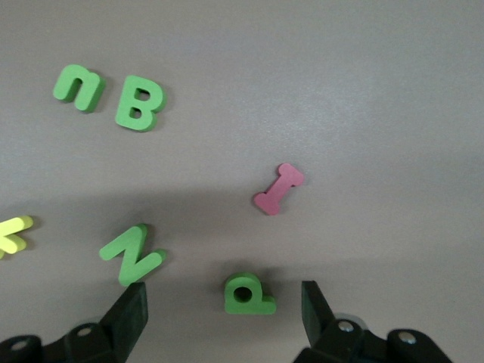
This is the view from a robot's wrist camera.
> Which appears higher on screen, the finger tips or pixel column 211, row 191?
Pixel column 211, row 191.
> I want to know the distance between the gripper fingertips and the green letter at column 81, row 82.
15.2 cm.
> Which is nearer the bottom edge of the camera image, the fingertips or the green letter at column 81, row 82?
The fingertips.
